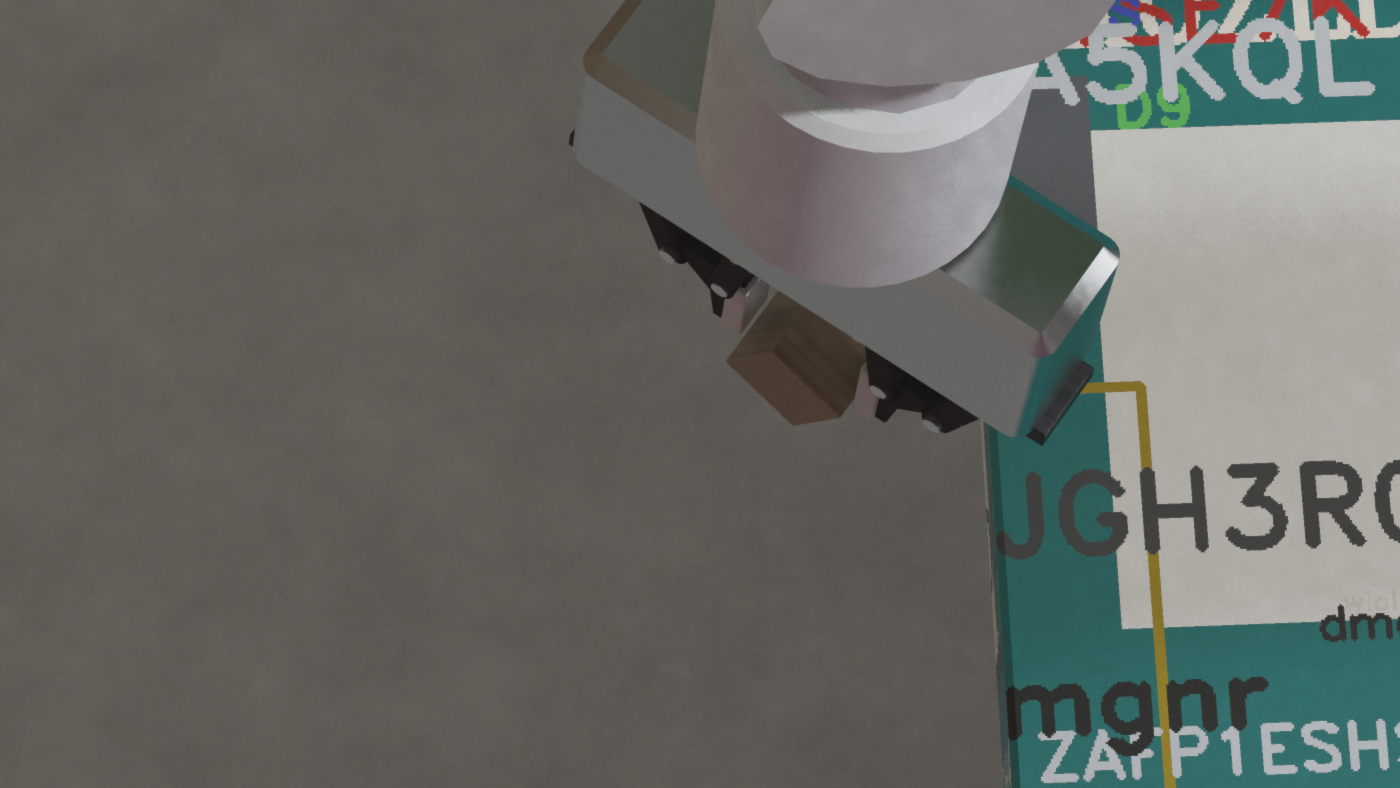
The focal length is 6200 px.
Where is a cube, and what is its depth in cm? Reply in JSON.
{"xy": [799, 362], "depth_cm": 147.1}
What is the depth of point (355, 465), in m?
2.464
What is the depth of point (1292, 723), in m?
1.547
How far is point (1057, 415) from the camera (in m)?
1.419
